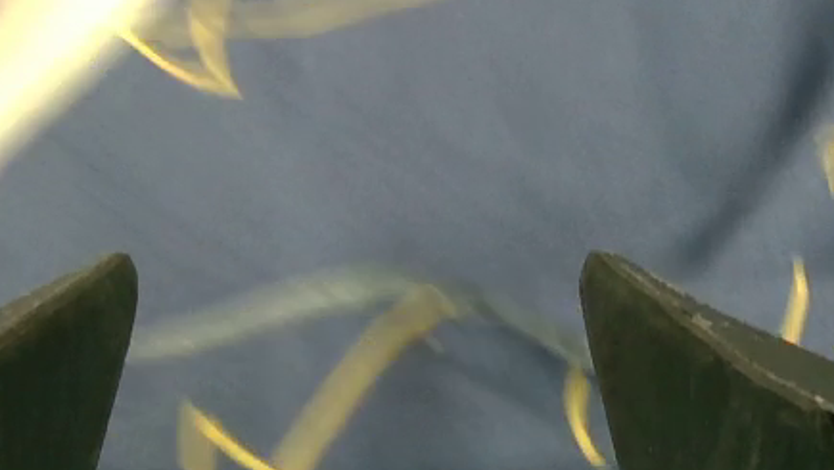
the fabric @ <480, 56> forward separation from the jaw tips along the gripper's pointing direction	0.161 m
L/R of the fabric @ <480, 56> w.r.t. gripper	right
